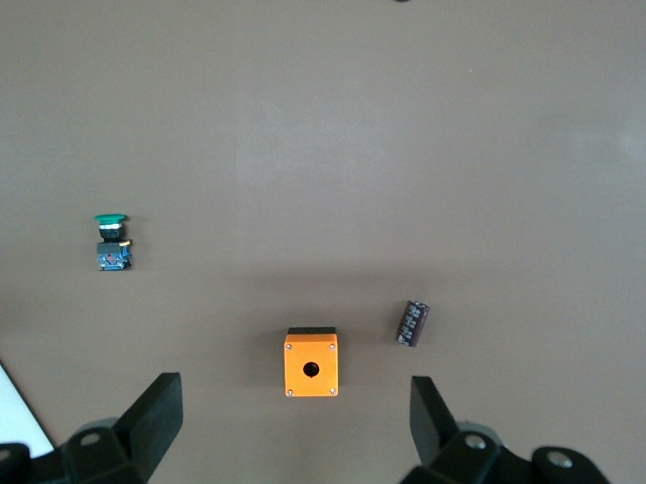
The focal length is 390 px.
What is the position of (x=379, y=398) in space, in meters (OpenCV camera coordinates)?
(0.083, 0.240, 0.602)

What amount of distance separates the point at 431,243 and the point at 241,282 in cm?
28.5

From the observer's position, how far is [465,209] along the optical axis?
0.566m

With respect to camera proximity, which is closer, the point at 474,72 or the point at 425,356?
the point at 474,72

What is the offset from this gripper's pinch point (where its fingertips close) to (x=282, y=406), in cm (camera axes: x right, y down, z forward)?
(-5.6, 19.3, 43.9)

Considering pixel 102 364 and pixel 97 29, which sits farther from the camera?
pixel 102 364

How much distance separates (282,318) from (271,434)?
7.46 inches

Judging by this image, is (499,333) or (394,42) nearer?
(394,42)

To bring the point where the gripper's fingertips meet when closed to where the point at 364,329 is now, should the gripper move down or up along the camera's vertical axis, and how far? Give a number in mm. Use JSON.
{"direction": "down", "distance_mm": 69}

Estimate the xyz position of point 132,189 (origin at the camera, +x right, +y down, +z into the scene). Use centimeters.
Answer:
(-27.8, -7.9, 56.0)

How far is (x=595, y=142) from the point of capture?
1.821 feet

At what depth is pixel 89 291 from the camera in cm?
57.9

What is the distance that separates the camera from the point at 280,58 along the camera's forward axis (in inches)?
21.19

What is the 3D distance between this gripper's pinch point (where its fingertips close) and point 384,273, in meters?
0.425

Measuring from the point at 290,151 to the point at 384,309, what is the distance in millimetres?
268

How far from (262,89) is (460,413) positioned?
0.570m

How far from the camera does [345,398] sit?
1.973 ft

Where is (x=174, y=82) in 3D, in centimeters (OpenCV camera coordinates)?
(-21.1, -22.5, 54.1)

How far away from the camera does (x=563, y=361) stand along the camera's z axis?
596 mm

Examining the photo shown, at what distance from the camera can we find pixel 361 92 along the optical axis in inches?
21.44

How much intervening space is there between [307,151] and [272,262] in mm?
168

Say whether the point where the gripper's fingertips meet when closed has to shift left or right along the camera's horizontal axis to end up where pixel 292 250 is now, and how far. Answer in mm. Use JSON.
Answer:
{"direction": "left", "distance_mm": 38}

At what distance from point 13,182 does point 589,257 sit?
2.789ft

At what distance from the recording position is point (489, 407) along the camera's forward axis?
60.5 cm

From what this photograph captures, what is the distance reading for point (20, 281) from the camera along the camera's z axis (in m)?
0.576
